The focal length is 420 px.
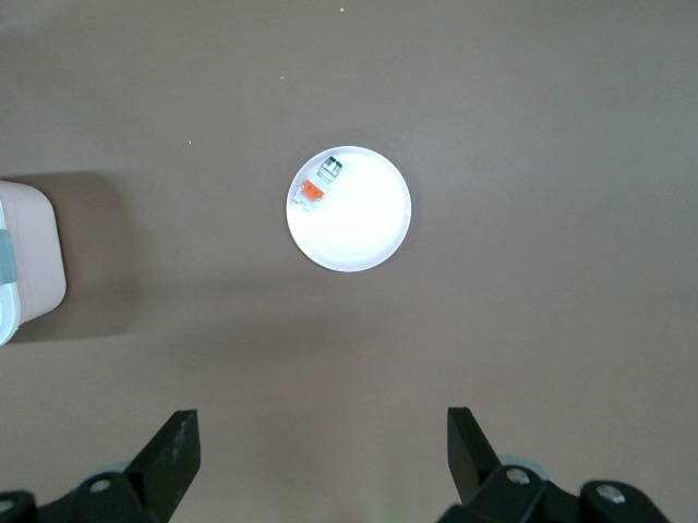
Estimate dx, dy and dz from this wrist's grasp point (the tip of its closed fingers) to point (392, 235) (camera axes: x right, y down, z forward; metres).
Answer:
(0.072, -0.101, 0.475)

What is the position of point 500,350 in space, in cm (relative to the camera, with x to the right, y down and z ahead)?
(23.5, 13.8, 66.8)

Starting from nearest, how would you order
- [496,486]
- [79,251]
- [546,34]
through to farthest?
[496,486] → [546,34] → [79,251]

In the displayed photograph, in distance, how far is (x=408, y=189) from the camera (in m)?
0.637

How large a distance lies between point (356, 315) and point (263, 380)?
183 mm

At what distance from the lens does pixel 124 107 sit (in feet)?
2.042

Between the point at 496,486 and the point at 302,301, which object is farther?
the point at 302,301

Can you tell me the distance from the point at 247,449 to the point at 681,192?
0.792 m

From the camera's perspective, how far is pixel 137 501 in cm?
9.8

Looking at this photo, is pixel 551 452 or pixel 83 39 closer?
pixel 83 39

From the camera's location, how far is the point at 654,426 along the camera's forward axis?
2.241 feet

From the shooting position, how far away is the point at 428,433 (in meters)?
0.685

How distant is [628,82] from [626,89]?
0.011m

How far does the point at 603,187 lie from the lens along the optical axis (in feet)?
2.086

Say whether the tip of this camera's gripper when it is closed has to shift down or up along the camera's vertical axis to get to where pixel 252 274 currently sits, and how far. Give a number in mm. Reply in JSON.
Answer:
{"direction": "up", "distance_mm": 43}

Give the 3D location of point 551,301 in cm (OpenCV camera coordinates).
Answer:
(31.2, 6.0, 65.8)

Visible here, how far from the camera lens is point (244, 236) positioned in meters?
0.646

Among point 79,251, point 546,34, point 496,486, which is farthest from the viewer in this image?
point 79,251

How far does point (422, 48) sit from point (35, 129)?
0.588 m

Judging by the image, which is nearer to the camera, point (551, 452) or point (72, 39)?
point (72, 39)

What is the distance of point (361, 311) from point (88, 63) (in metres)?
0.547

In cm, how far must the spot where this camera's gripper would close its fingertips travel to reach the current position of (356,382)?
52.8

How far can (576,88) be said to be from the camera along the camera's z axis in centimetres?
61.8

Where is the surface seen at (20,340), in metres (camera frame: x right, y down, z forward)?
(-0.529, 0.123, 0.667)

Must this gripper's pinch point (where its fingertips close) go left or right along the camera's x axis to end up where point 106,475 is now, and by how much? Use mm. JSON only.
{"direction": "left", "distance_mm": 51}

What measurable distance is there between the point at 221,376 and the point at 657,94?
2.593ft

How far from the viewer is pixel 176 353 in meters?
0.669
